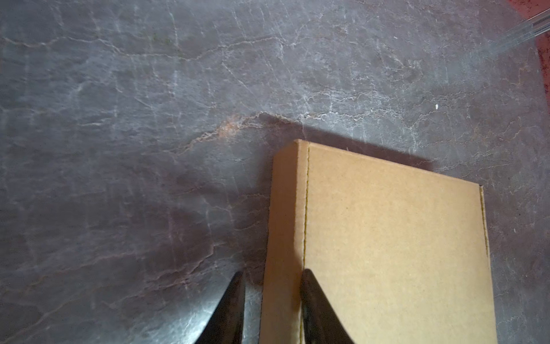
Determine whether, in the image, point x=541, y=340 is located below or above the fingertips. Below
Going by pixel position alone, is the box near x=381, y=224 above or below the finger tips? Above
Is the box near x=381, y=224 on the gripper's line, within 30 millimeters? No
